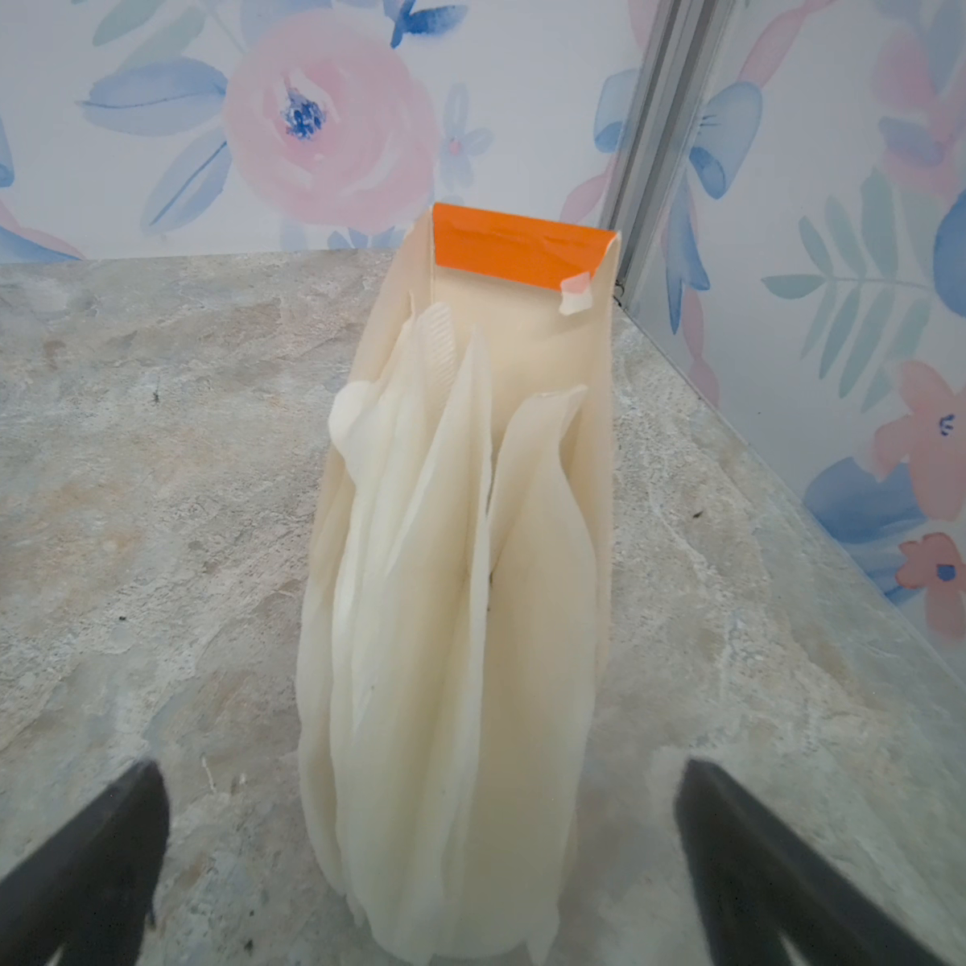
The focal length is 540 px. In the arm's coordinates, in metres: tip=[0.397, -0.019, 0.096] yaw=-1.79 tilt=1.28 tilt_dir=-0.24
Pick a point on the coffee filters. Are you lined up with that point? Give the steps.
Coffee filters: at (446, 626)
Where the gripper would land if lowered straight down: (405, 865)
Offset right in the image: about 0.006 m
Offset up in the image: about 0.029 m
Image right, in the arm's axes = (cos(yaw), sin(yaw)) = (cos(-1.79), sin(-1.79)) = (-0.217, -0.976)
Image up, in the arm's axes = (-sin(yaw), cos(yaw)) = (0.976, -0.217)
Move = offset right * image right + offset up * image up = 0.006 * (-0.217, -0.976) + 0.029 * (0.976, -0.217) = (0.027, -0.012) m
New position = tip + move = (0.397, -0.019) + (0.027, -0.012) = (0.424, -0.031) m
Length of the move = sqrt(0.027^2 + (-0.012)^2) = 0.030 m
Lined up (within 0.02 m)? 0.030 >= 0.02, so no
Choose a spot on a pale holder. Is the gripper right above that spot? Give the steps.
Pale holder: at (587, 501)
Where the gripper would land if lowered straight down: (405, 865)
Offset right in the image: about 0.035 m
Offset up in the image: about 0.048 m
Image right, in the arm's axes = (cos(yaw), sin(yaw)) = (cos(-1.79), sin(-1.79)) = (-0.217, -0.976)
Image up, in the arm's axes = (-sin(yaw), cos(yaw)) = (0.976, -0.217)
Move = offset right * image right + offset up * image up = 0.035 * (-0.217, -0.976) + 0.048 * (0.976, -0.217) = (0.039, -0.045) m
New position = tip + move = (0.397, -0.019) + (0.039, -0.045) = (0.436, -0.064) m
Length of the move = sqrt(0.039^2 + (-0.045)^2) = 0.060 m
Lined up (within 0.02 m)? 0.060 >= 0.02, so no
